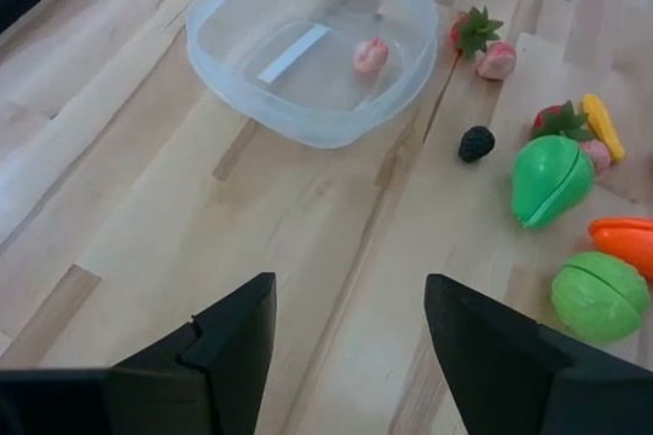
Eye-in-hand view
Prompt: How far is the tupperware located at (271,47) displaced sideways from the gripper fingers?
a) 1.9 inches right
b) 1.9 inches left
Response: b) 1.9 inches left

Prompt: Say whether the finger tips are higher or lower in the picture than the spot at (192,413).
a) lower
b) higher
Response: b) higher

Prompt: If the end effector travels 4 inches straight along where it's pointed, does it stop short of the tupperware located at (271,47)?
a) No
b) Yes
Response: b) Yes

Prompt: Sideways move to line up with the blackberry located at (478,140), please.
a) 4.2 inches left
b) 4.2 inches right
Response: b) 4.2 inches right

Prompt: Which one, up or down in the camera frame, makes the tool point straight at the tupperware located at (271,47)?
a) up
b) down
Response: a) up

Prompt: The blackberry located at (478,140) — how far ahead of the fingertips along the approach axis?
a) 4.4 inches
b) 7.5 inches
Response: b) 7.5 inches

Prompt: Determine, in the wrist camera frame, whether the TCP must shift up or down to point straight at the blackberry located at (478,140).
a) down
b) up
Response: b) up

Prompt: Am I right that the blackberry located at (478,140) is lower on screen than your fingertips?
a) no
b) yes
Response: a) no

